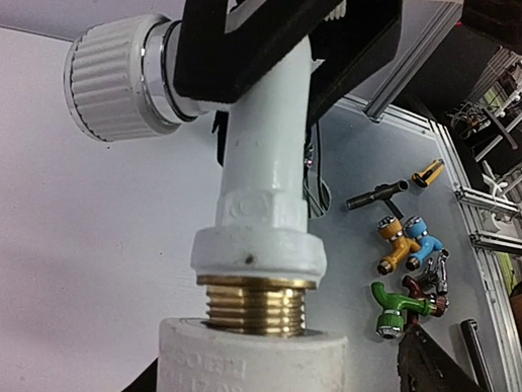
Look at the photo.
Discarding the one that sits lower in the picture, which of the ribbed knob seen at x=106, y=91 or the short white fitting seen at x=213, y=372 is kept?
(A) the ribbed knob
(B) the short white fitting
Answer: (A)
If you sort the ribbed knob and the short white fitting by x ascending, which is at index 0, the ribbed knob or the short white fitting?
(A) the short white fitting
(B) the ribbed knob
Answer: (B)
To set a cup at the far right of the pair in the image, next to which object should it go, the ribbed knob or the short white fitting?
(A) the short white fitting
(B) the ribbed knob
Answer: (A)
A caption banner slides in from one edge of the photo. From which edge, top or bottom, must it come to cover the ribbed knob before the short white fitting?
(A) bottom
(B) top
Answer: (B)
